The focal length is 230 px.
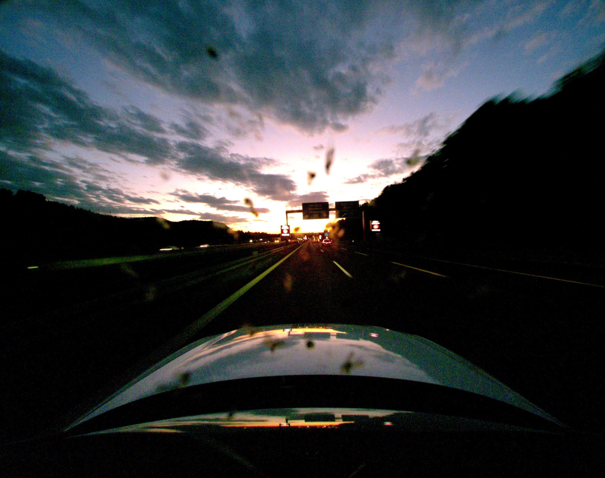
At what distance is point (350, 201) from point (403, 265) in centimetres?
3529

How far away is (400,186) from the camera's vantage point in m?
42.1

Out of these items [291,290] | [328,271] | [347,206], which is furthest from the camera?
[347,206]

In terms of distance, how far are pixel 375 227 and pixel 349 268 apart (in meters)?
33.3

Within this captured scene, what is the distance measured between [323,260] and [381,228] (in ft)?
96.4

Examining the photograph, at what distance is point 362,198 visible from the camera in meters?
46.1

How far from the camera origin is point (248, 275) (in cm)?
983

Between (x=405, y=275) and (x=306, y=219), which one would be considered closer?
(x=405, y=275)

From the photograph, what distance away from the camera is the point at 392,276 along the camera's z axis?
903cm

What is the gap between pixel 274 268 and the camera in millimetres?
12254

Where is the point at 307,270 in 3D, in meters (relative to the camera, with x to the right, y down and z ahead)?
(0.06, 1.59, 11.03)

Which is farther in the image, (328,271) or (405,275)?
(328,271)

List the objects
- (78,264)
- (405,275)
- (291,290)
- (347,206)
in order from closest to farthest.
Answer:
1. (291,290)
2. (405,275)
3. (78,264)
4. (347,206)

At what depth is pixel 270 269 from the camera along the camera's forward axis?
37.7 ft

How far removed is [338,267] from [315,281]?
168 inches

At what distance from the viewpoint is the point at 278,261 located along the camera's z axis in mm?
16114

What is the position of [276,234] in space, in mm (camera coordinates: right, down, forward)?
(-5864, -602, 43068)

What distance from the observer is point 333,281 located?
26.8ft

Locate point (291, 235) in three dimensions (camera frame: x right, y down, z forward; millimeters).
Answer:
(-2932, -347, 43040)

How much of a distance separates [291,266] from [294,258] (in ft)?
18.2

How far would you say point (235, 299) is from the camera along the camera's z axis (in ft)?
19.4

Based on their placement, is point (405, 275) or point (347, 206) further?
point (347, 206)

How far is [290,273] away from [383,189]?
48.0m
